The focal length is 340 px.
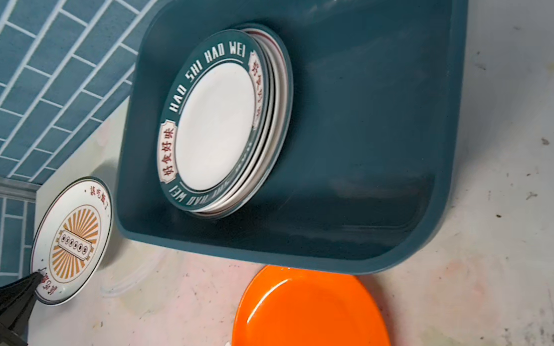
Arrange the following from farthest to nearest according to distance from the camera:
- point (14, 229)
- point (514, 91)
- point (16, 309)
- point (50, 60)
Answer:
point (14, 229) > point (50, 60) > point (16, 309) > point (514, 91)

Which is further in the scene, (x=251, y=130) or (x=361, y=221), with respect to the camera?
(x=251, y=130)

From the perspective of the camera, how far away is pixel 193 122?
410 mm

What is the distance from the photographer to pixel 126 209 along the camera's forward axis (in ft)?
1.246

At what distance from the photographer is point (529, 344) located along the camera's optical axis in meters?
0.188

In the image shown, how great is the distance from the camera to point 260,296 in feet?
0.978

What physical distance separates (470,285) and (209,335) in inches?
10.14

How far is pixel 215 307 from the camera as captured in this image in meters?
0.351

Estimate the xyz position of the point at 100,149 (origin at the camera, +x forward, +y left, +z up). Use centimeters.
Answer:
(61.7, 31.8, 3.5)

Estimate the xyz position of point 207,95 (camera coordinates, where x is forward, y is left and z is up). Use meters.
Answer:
(0.403, 0.080, 0.080)

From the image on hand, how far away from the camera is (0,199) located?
772mm

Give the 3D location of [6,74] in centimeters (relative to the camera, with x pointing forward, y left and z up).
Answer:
(54.7, 42.1, 14.0)

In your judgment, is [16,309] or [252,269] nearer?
[252,269]

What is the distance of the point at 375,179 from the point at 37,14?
49.2 centimetres

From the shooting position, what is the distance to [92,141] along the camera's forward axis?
2.109 ft

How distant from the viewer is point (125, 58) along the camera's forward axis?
1.854ft

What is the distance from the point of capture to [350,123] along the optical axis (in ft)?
0.975

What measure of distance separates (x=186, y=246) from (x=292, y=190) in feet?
0.354

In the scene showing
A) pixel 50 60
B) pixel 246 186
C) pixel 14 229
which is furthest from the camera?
pixel 14 229

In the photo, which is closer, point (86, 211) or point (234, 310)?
point (234, 310)

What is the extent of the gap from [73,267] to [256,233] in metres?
0.395

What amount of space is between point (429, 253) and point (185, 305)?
27.7cm

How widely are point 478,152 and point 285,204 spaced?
160mm
